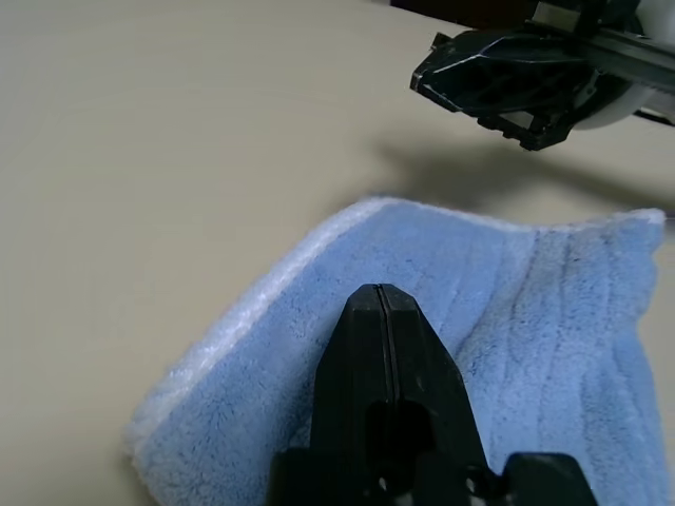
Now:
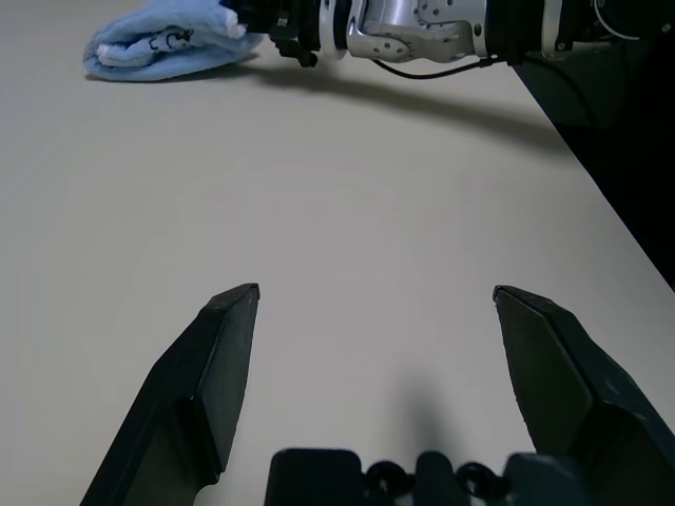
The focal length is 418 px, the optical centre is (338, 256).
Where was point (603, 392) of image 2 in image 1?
on the gripper
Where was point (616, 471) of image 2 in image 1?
on the gripper
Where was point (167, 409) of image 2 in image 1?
on the gripper
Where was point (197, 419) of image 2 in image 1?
on the gripper
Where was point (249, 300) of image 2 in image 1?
on the gripper
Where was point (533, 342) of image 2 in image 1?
on the gripper
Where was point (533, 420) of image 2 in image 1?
on the gripper
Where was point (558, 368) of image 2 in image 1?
on the gripper
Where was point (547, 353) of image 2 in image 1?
on the gripper
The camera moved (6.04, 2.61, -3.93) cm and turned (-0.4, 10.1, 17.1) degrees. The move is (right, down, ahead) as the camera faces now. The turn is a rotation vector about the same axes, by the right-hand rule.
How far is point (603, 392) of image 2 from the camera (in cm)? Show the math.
In image 1: it moves with the camera, so can't triangulate
Estimated depth ≈ 7.4 cm
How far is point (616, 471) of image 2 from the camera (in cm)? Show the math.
In image 1: it moves with the camera, so can't triangulate
Estimated depth ≈ 7.4 cm
